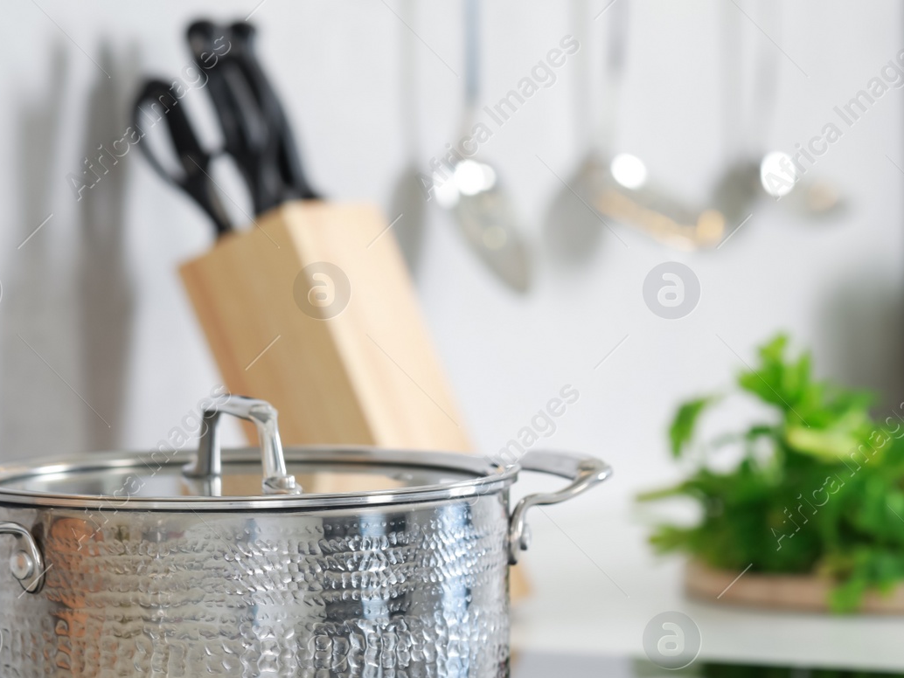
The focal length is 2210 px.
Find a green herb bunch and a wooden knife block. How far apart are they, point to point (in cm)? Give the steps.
Green herb bunch: pixel (840, 487), depth ≈ 120.7 cm
Wooden knife block: pixel (327, 333), depth ≈ 111.1 cm
Difference in the image plane ≈ 28.4 cm
Depth difference = 120.7 - 111.1 = 9.6 cm
Straight-line distance = √(difference in the image plane² + depth difference²) = √(28.4² + 9.6²) = 30.0 cm
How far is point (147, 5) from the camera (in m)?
1.19
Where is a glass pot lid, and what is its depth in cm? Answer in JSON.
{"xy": [240, 475], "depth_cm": 83.7}
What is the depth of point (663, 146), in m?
1.63
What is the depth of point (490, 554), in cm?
77.8
